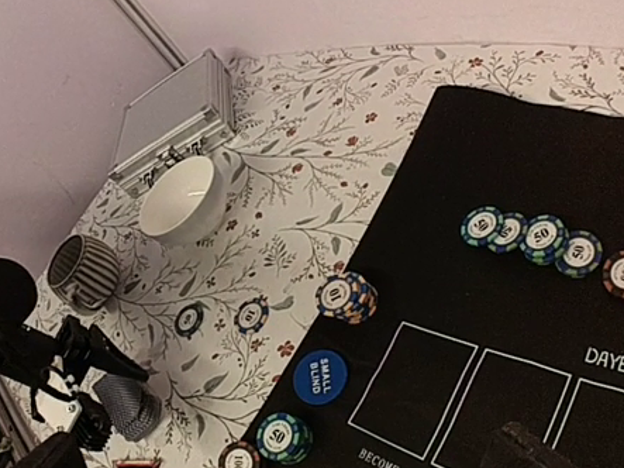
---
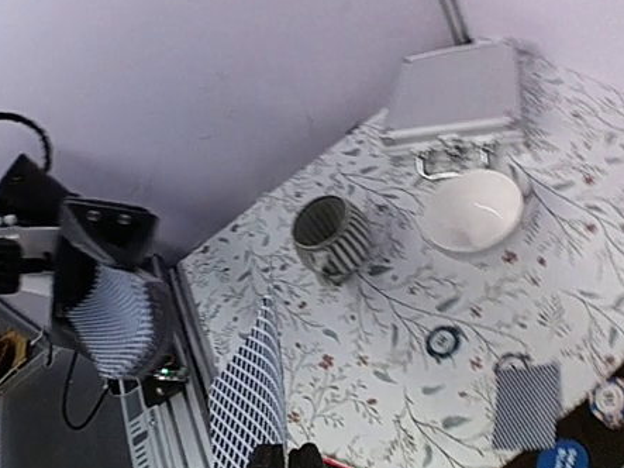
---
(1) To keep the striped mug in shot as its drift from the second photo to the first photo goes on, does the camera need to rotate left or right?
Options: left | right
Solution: left
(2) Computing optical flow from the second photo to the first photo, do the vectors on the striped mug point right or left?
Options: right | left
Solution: left
